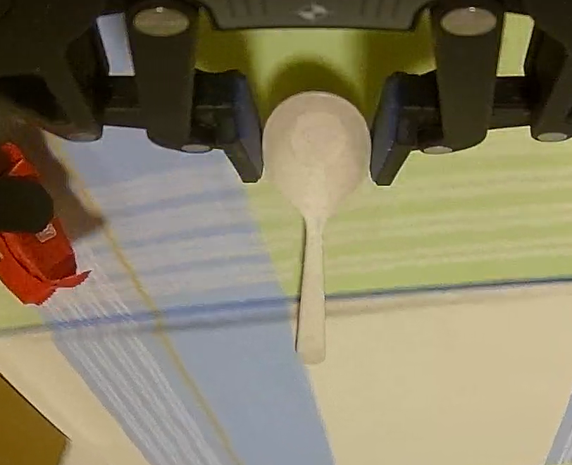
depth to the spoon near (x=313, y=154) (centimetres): 16.0
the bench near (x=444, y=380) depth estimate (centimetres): 25.8
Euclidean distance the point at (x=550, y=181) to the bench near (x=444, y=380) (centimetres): 12.5
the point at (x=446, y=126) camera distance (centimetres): 9.6
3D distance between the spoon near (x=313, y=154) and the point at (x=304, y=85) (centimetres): 2.9
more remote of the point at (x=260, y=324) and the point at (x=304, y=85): point at (x=260, y=324)
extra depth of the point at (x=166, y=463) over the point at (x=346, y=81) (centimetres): 19.1
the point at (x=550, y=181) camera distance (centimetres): 18.1
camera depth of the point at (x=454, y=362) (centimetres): 24.9
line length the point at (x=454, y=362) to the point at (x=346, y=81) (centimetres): 15.3
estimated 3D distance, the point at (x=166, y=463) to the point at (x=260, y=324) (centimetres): 18.5
